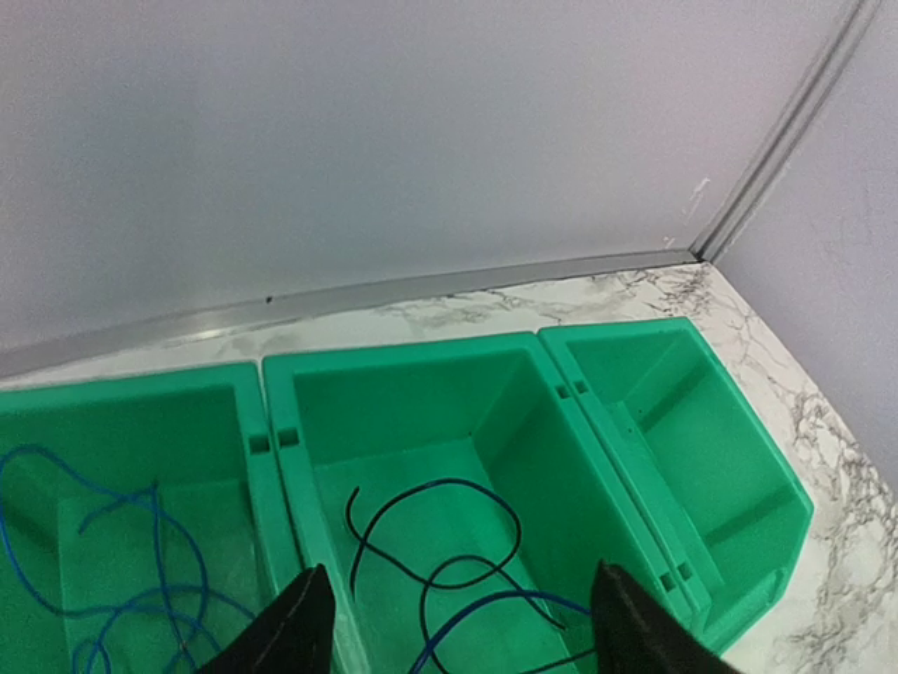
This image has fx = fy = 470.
Measured only along the gripper's pointing direction, how far away from the fingertips is the green bin @ x=185, y=431? Round it.
0.07 m
Is the green bin @ x=185, y=431 right of the gripper or left of it?
left
